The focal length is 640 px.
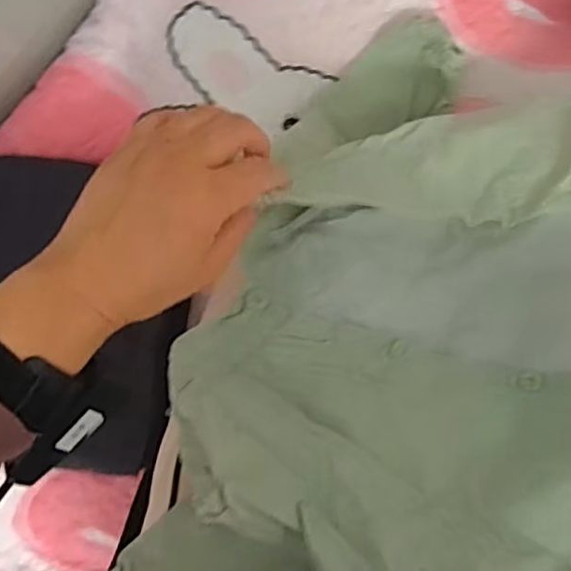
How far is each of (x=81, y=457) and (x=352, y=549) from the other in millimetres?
302

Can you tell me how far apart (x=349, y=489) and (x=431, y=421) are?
79mm

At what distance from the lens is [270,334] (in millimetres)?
421

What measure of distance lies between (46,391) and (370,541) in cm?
19.4

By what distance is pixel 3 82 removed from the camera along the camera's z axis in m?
0.498

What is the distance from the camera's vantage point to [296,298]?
0.430 meters

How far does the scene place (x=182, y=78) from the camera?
54.3 centimetres

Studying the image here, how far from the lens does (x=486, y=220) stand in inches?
14.88

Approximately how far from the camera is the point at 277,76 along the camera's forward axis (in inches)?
20.76

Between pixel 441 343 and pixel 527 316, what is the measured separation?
63 mm

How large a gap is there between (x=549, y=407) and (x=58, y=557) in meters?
0.460

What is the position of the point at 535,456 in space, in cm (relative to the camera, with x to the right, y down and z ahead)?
(16.2, 10.7, 42.1)

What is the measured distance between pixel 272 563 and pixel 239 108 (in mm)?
347

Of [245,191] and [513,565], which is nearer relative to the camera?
[245,191]

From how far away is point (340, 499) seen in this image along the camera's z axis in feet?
1.242

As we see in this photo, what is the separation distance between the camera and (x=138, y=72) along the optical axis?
0.522 metres

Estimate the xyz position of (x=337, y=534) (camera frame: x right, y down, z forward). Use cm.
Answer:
(2.9, 13.3, 36.6)

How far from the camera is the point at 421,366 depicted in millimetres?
439

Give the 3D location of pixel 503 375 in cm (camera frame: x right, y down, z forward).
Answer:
(15.0, 5.9, 44.3)
